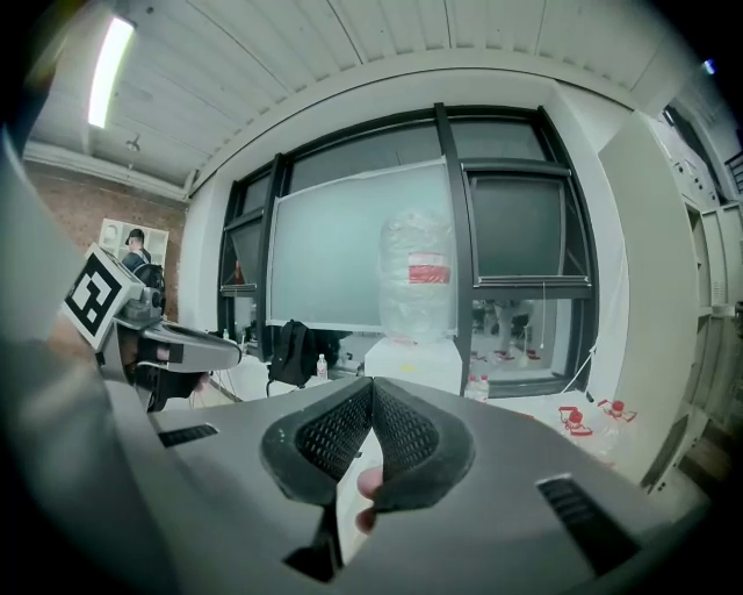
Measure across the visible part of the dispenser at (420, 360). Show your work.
Real span: about 29.5 cm
Edges: (369, 349), (462, 369)
Span in pixels = sqrt((462 - 369)^2 + (369 - 349)^2) = 95 px
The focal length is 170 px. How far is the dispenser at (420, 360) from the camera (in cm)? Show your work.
Depth = focal length * real span / span in pixels = 170 * 29.5 / 95 = 52.8 cm
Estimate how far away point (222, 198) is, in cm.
178.6
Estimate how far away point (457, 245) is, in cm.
97.0
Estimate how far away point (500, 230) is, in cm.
95.7
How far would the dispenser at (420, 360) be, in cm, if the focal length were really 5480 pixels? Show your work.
Depth = focal length * real span / span in pixels = 5480 * 29.5 / 95 = 1701.7 cm
